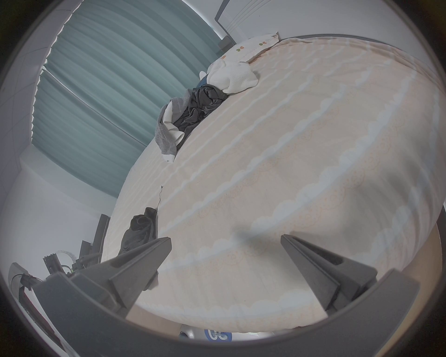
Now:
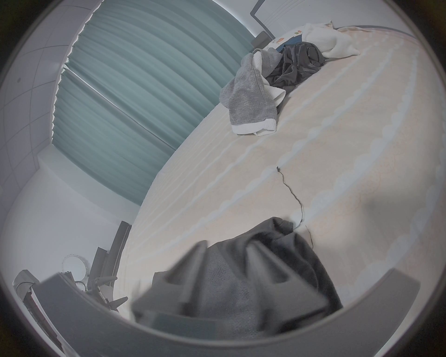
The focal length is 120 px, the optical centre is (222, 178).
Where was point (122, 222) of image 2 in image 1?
[102, 215]
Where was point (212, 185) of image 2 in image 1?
[148, 189]
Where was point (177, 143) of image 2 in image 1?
[146, 141]
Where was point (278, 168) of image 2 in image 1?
[162, 186]
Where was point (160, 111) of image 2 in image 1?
[132, 111]
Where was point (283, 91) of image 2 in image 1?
[183, 133]
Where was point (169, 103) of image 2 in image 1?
[139, 104]
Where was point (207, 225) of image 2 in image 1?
[142, 210]
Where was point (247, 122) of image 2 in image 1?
[164, 153]
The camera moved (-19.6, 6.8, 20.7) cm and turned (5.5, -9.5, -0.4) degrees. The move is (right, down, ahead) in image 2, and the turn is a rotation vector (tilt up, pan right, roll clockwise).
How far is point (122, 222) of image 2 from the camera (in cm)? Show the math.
Match in image 1: (102, 215)
Lens distortion: too large to triangulate
Depth ≈ 179.8 cm
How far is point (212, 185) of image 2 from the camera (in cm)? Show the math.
Match in image 1: (148, 189)
Lens distortion: too large to triangulate
Depth ≈ 25.1 cm
